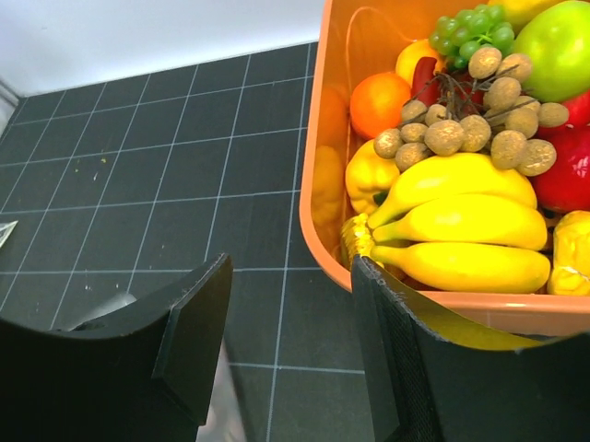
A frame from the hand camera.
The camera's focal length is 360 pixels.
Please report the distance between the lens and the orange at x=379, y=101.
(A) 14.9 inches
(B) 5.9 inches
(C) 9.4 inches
(A) 14.9 inches

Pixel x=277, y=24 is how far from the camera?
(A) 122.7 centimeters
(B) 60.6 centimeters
(B) 60.6 centimeters

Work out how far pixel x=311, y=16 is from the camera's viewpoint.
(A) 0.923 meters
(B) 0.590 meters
(B) 0.590 meters

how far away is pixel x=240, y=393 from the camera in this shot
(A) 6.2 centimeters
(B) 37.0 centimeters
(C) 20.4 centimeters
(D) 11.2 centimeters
(B) 37.0 centimeters

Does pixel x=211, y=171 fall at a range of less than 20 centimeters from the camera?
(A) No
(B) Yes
(A) No

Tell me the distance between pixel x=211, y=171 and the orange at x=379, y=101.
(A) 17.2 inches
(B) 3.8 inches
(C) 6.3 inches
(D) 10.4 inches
(D) 10.4 inches

